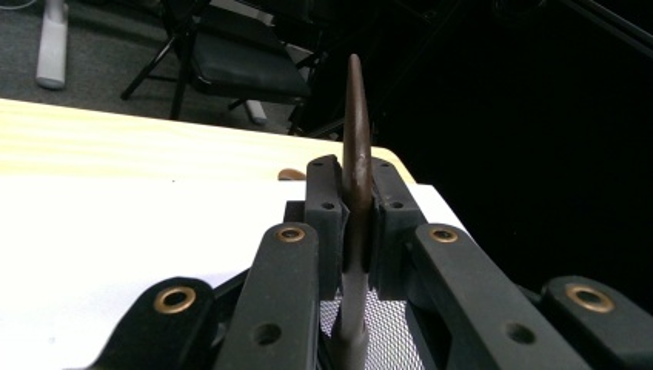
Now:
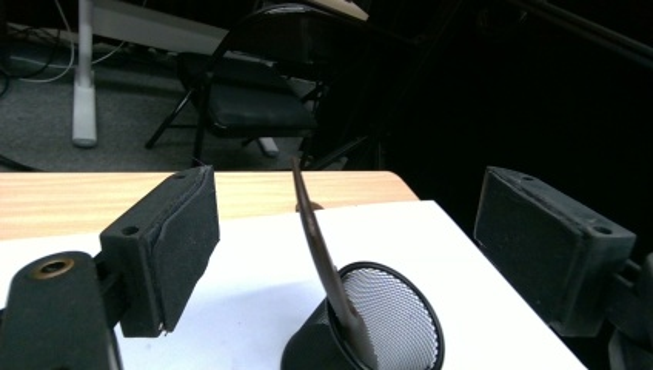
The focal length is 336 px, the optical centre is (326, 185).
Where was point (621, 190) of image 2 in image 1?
[617, 196]
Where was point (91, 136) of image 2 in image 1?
[59, 77]
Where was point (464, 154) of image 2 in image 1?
[460, 143]
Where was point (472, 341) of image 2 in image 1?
hidden
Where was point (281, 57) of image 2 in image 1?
[279, 11]
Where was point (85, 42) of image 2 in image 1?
out of view
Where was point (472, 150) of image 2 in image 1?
[469, 139]
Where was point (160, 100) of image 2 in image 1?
[143, 49]
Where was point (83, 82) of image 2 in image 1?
[55, 16]
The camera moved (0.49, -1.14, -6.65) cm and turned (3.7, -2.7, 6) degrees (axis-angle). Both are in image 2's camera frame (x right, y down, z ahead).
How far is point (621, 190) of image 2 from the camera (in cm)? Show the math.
Match in image 1: (617, 196)
Lens distortion: small
Corrected for the turn = (617, 196) rotated by (-3.7, 2.7, -6) degrees = (647, 186)
Parallax in x = 647 - 621 = 26 px
Pixels from centre = 647 - 326 = 321 px
Depth = (focal length * move right - pixels from centre * move ahead) / parallax = (336 * 0.49 - 321 * (-6.65)) / 26 = (164.64 - (-2134.65)) / 26 = 2299.29 / 26 = 88.4 cm
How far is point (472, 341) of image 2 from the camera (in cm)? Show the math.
Match in image 1: hidden, so can't triangulate
Depth ≈ 38.2 cm
